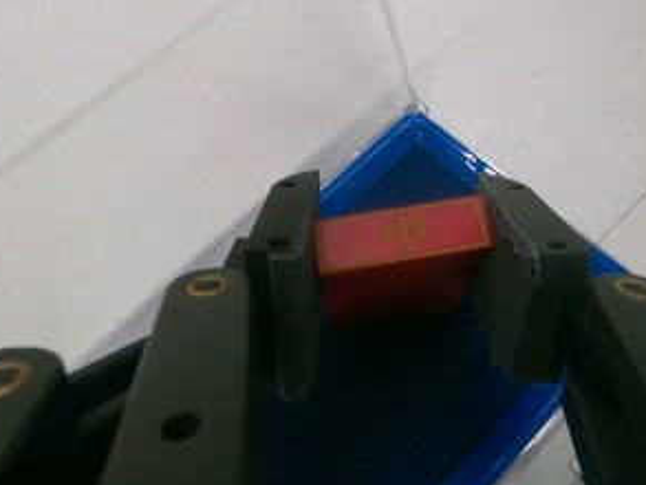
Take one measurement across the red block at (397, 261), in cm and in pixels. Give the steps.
True span ~ 3.4 cm
Opposite edges: (321, 274), (491, 247)
Span in pixels = sqrt((491 - 321)**2 + (274 - 247)**2) = 172 px
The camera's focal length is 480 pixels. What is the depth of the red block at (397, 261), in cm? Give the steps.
Depth = focal length * true span / span in pixels = 480 * 3.4 / 172 = 9.5 cm
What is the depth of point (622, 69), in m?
0.162
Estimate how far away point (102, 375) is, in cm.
7.1
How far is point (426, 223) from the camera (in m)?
0.097
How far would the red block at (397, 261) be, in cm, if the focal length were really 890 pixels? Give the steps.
Depth = focal length * true span / span in pixels = 890 * 3.4 / 172 = 17.6 cm
